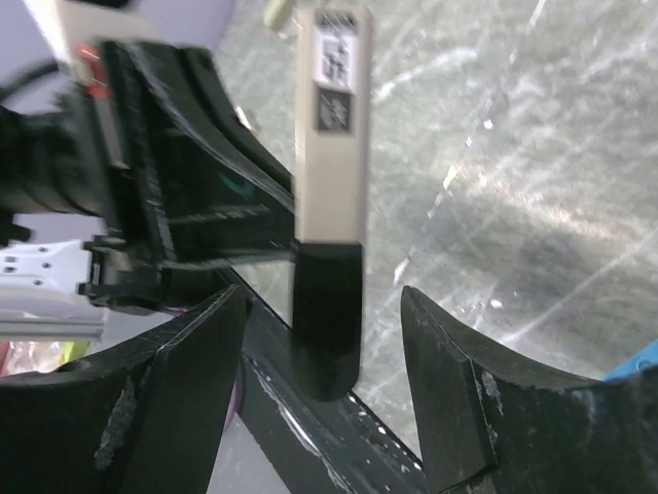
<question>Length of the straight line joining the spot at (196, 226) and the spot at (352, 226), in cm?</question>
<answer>8.8 cm</answer>
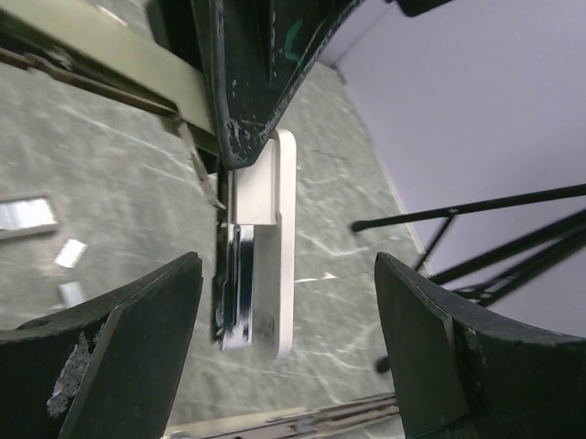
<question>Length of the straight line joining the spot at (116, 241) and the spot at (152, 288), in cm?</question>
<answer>24.4 cm</answer>
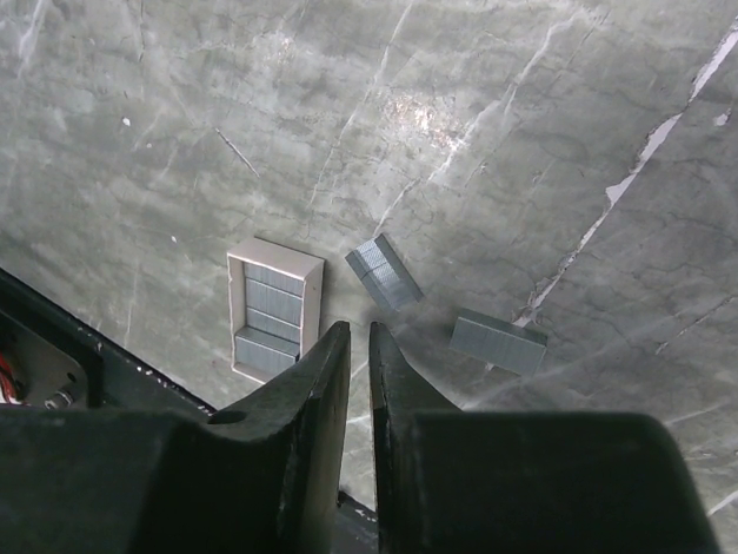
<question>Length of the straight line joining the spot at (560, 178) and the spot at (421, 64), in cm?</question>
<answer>4.5 cm</answer>
